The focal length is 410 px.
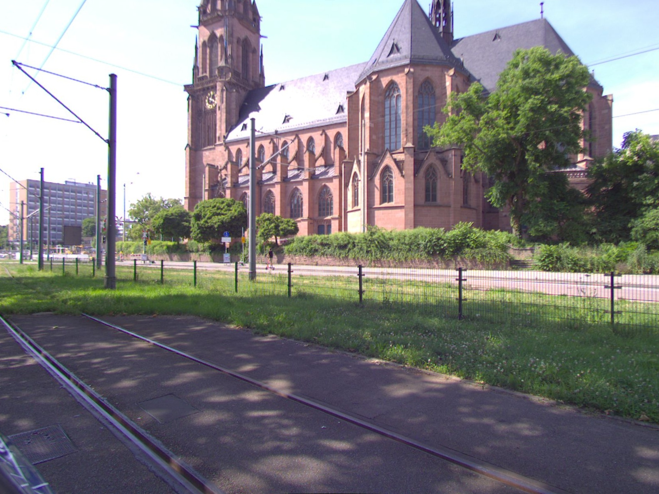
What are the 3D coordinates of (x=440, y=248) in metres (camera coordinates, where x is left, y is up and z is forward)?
(-8.62, -0.15, 31.70)

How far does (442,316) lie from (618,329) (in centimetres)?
310

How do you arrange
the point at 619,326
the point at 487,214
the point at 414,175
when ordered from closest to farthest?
the point at 619,326 < the point at 414,175 < the point at 487,214

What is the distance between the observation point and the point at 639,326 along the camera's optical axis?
271 inches

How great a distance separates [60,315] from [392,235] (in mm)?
28242

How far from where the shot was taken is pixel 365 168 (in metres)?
43.4

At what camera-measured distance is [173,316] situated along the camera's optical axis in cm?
920

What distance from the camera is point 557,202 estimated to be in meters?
33.9

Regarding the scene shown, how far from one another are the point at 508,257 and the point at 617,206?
1132cm

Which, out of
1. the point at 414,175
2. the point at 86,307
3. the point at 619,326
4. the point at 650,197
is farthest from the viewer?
the point at 414,175

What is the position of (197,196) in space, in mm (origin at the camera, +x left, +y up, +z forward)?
(25558, 9438, 79480)

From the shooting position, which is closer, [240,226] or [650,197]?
[650,197]

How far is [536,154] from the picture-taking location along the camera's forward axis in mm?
30150

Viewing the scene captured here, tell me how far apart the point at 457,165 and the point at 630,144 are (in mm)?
15783

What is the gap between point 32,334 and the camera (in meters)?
7.35

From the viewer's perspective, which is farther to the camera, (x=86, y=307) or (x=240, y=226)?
(x=240, y=226)

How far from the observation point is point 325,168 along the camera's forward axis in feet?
208

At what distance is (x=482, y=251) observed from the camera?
3028cm

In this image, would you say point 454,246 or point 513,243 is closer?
point 454,246

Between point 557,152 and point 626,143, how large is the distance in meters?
5.34

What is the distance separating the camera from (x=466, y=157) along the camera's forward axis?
37553 millimetres

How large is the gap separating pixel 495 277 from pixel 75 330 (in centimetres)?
2348

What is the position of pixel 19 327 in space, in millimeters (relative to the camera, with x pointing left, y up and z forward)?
(6118, -1535, 8157)
